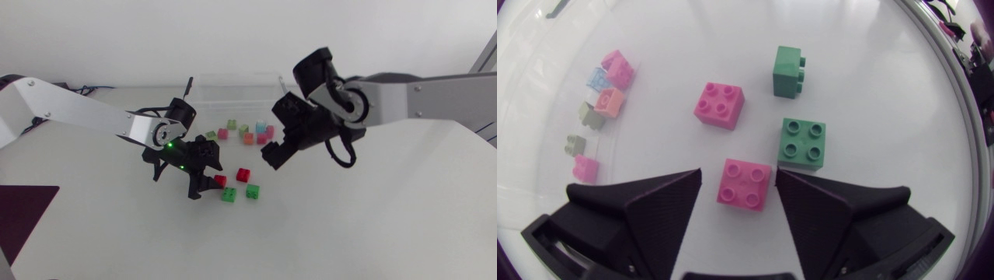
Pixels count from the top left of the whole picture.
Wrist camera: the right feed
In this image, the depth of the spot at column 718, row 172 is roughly 0.14 metres.
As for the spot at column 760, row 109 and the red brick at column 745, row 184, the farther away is the spot at column 760, row 109.
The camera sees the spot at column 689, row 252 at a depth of 0.11 metres.
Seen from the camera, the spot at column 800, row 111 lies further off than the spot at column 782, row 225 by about 0.03 metres.
